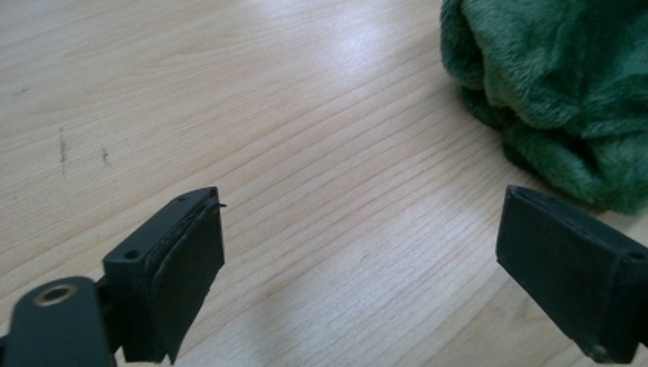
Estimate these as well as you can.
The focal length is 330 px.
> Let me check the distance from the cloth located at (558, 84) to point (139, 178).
The distance is about 19 cm.
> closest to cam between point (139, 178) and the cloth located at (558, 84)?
The cloth located at (558, 84), it seems.
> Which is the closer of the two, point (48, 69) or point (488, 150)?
Pretty sure it's point (488, 150).
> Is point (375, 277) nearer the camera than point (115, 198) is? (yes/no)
Yes.
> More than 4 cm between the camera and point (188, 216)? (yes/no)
Yes.
